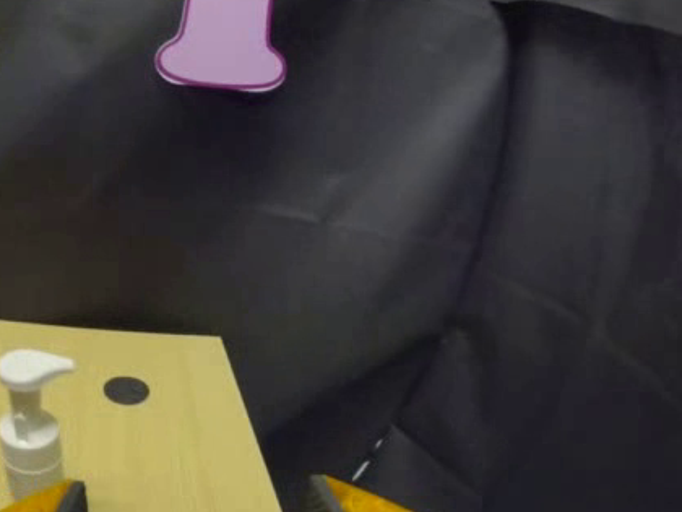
Q1. Along the camera's depth axis, how much farther is the point at 294,442 than the point at 234,286?
A1. 0.158 metres

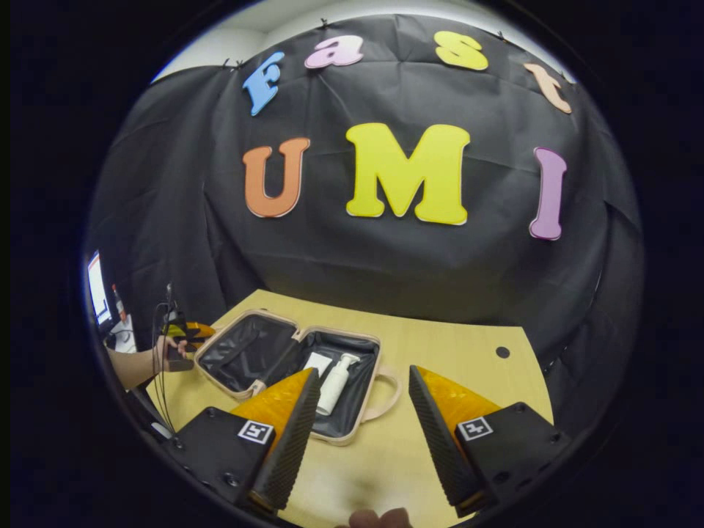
Q2. Along the camera's depth axis, how much farther is the point at 316,219 than the point at 364,157?
A2. 0.131 metres

